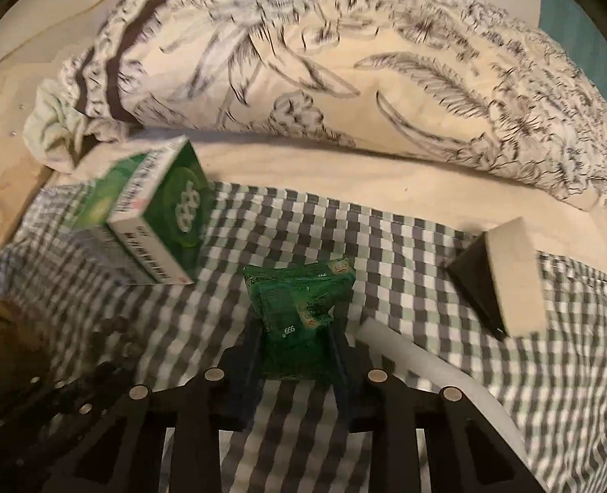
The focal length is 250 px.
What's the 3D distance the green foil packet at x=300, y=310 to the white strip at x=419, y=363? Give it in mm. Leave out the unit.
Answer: 88
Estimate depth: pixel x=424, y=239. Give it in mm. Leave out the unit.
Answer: 189
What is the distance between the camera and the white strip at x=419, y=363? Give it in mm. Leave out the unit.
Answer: 134
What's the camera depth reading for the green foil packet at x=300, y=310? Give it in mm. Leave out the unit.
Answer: 114
